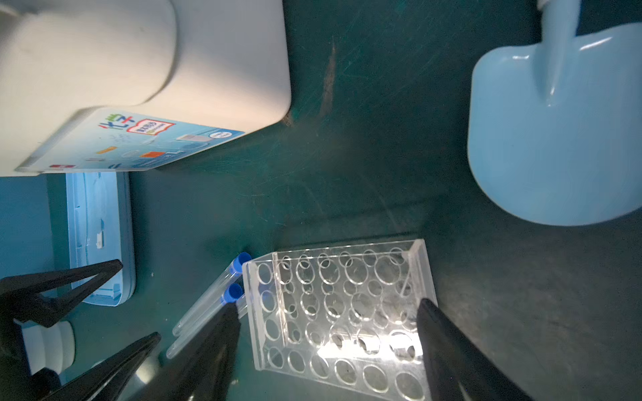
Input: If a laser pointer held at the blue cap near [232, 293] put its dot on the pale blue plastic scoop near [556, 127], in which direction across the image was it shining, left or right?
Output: right
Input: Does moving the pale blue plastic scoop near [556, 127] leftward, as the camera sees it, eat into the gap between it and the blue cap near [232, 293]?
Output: yes
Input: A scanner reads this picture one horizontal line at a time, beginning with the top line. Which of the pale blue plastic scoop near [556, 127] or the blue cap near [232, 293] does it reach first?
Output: the pale blue plastic scoop
